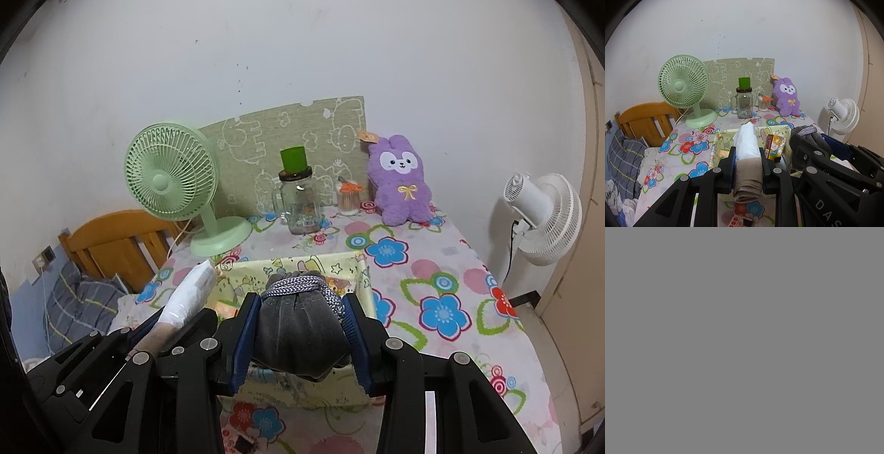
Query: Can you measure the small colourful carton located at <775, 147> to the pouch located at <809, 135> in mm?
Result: Around 148 mm.
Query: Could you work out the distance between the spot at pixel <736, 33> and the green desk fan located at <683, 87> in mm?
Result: Around 381 mm.
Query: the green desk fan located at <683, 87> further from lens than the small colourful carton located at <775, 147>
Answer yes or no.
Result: Yes.
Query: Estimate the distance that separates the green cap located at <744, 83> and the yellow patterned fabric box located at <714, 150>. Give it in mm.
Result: Around 320 mm.
